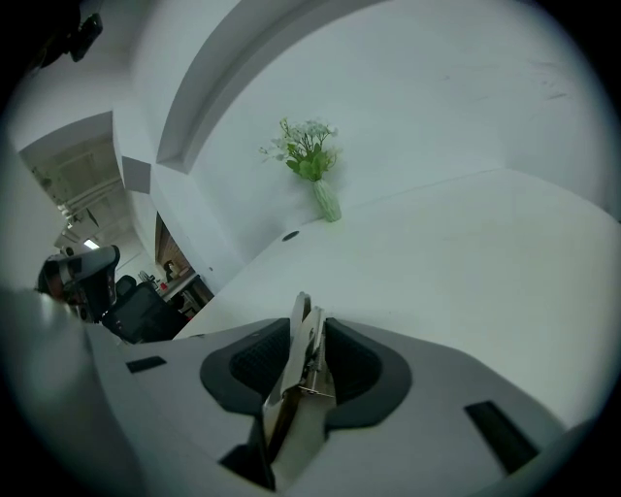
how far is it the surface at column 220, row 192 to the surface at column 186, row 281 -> 42.3 inches
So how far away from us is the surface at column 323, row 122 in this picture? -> 11.3 inches
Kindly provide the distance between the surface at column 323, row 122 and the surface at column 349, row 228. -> 10.4 inches
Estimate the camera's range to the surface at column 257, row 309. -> 8.9 inches
